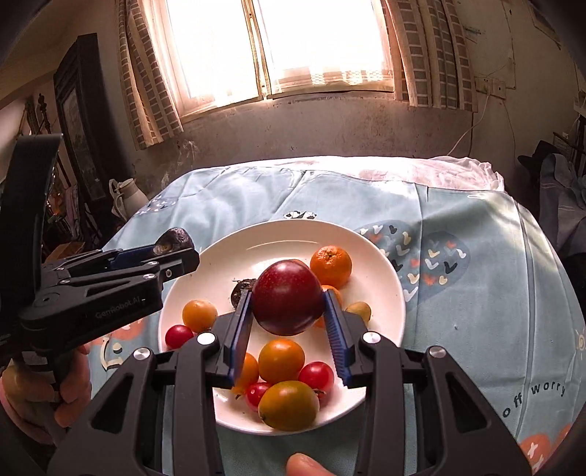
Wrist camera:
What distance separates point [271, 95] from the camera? 80.8 cm
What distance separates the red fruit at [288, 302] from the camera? 10.3 cm
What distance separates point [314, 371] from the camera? 15.1 cm
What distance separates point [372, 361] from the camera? 6.8 cm
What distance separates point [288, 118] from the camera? 89.1 cm
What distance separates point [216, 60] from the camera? 77.2 cm
